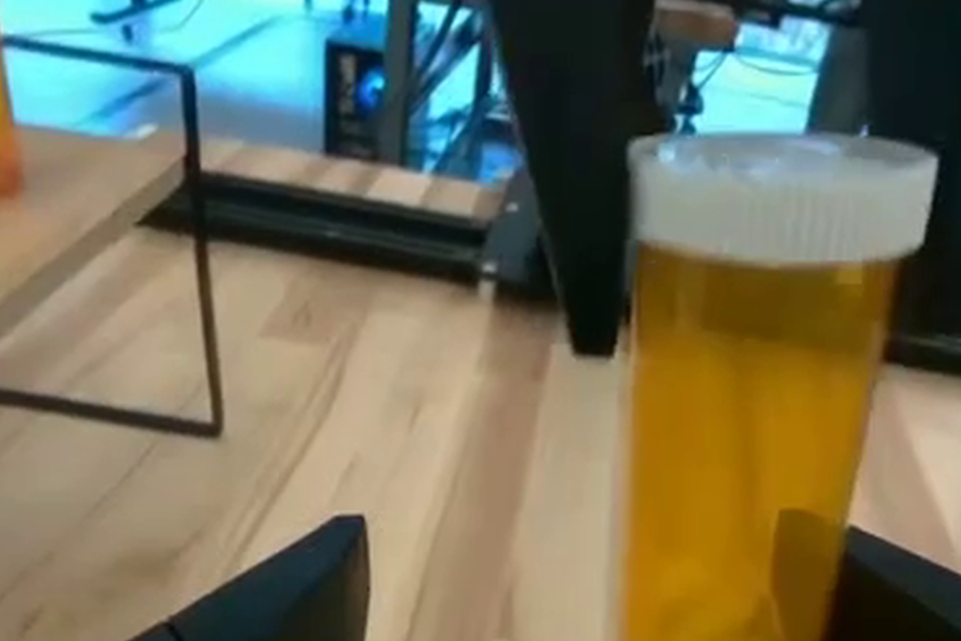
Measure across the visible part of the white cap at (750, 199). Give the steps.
True span ≈ 2.4 cm
Endpoints: (634, 199), (931, 199)
Span in pixels = 931 - 634 = 297 px
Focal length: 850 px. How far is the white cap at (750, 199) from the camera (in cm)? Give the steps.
Distance from the camera = focal length * true span / span in pixels = 850 * 2.4 / 297 = 6.9 cm
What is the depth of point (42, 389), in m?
0.44
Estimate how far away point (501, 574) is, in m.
0.38
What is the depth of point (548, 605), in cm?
36.5
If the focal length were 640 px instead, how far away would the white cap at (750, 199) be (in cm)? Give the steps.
Distance from the camera = focal length * true span / span in pixels = 640 * 2.4 / 297 = 5.2 cm
